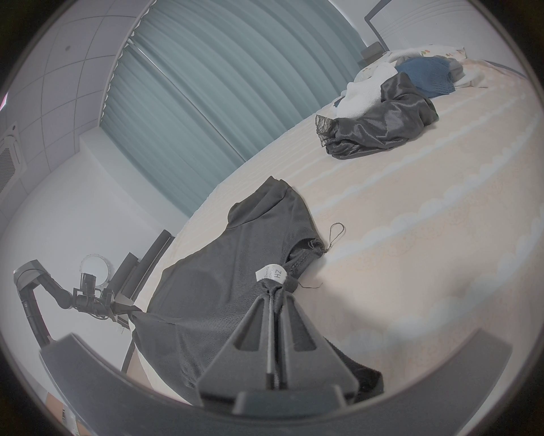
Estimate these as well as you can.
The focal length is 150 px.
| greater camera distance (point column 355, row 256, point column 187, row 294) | point column 187, row 294 |
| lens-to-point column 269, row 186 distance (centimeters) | 31.7 |
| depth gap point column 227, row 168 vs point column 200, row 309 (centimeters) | 149.7 |
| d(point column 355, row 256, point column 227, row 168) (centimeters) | 180.6 |
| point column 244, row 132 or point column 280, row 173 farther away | point column 244, row 132 |
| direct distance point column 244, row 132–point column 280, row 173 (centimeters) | 128.4 |
